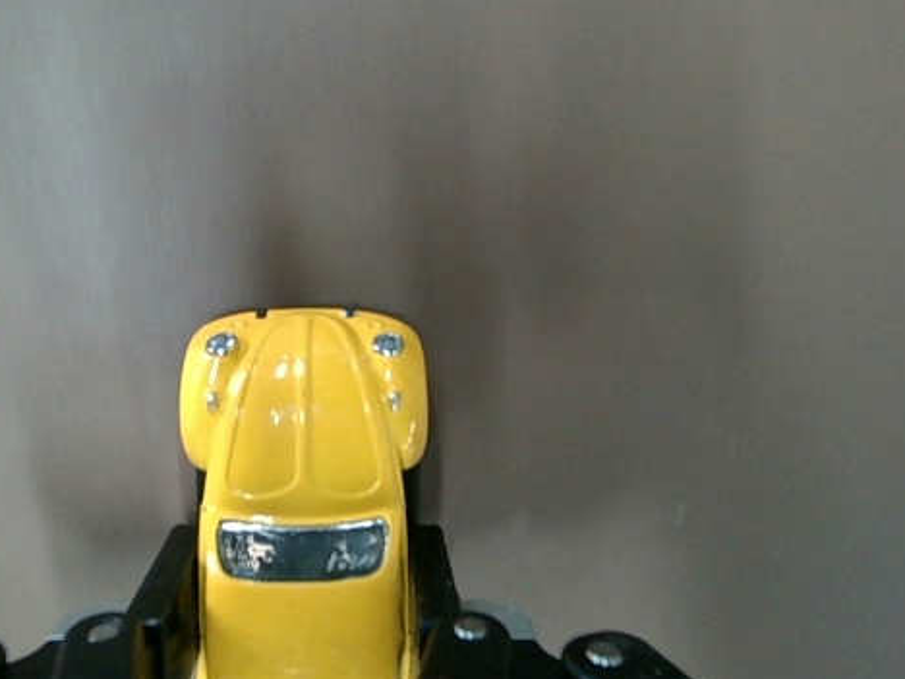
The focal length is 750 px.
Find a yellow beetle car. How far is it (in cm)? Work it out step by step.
Pixel: (300, 399)
Opposite edges: (200, 522), (407, 522)
Apparent size = 407 - 200 = 207 px
Real size ≈ 3.7 cm
Distance from the camera = focal length · real size / apparent size = 750 · 3.7 / 207 = 13.4 cm
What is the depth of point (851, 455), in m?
0.166
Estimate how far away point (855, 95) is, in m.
0.155
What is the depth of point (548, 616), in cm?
16.7
